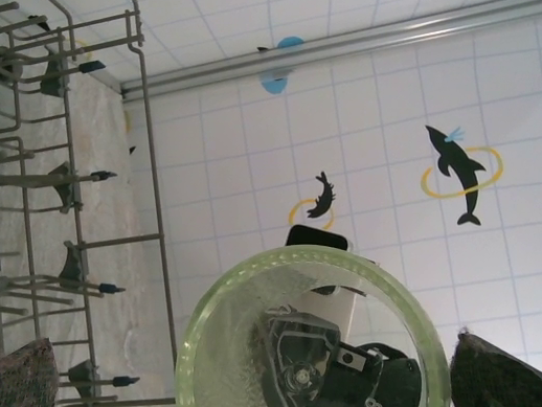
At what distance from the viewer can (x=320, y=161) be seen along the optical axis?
0.750 meters

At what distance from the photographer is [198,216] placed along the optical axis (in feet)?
2.520

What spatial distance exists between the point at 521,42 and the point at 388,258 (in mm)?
427

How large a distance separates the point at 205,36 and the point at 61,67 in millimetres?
318

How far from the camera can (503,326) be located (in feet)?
2.328

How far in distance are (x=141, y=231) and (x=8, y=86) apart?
361 millimetres

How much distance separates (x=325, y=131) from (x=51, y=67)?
481 mm

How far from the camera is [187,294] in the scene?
763 millimetres

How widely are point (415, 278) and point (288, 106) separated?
1.253 ft

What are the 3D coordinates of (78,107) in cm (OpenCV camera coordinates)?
(-26.9, -13.5, 56.2)

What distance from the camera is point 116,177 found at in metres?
0.638

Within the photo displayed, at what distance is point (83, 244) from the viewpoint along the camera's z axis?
367mm

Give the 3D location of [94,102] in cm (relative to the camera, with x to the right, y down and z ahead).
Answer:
(-26.7, -15.3, 61.0)

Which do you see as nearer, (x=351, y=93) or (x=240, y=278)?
(x=240, y=278)

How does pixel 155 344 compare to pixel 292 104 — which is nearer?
pixel 155 344

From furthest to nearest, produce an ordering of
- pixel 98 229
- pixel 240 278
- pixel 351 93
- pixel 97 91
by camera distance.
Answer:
pixel 351 93
pixel 97 91
pixel 98 229
pixel 240 278

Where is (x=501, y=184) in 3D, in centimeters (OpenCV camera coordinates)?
(39.2, -3.2, 71.7)

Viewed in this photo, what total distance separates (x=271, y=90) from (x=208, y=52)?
13.1 centimetres

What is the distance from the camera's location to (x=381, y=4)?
2.129 ft

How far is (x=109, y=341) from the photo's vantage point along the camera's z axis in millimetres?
536

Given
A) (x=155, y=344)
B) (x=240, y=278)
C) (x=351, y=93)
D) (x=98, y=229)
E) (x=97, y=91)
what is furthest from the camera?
(x=351, y=93)

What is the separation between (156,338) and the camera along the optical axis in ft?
2.261

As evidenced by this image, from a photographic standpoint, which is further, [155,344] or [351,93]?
[351,93]
